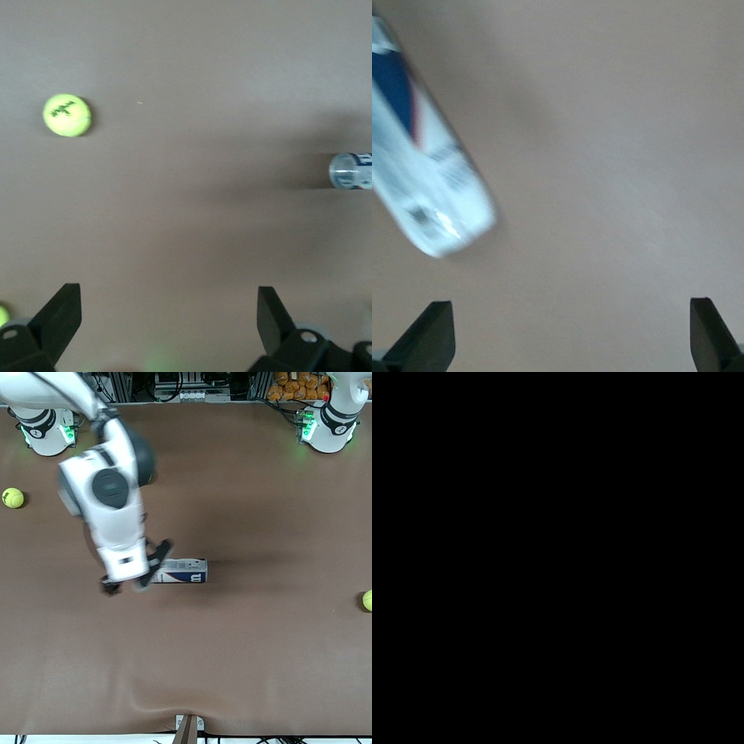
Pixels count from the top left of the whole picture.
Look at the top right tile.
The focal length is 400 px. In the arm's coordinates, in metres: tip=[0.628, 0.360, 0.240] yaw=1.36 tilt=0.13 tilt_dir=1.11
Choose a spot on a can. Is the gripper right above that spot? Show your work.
Can: pixel (383, 121)
Spot straight below the gripper: (553, 184)
Gap right in the image ≈ -0.119 m
Gap up in the image ≈ 0.070 m
Image right, in the arm's axes = (cos(yaw), sin(yaw)) = (cos(1.36), sin(1.36)) = (0.209, 0.978)
Image up, in the arm's axes = (-sin(yaw), cos(yaw)) = (-0.978, 0.209)
Move = gap right · image right + gap up · image up = -0.119 · (0.209, 0.978) + 0.070 · (-0.978, 0.209) = (-0.093, -0.102) m
Goal = tip + move = (0.628, 0.360) + (-0.093, -0.102) = (0.535, 0.258) m
Length of the move = √((-0.093)² + (-0.102)²) = 0.138 m
Lined up (within 0.02 m)? 0.138 ≥ 0.02, so no
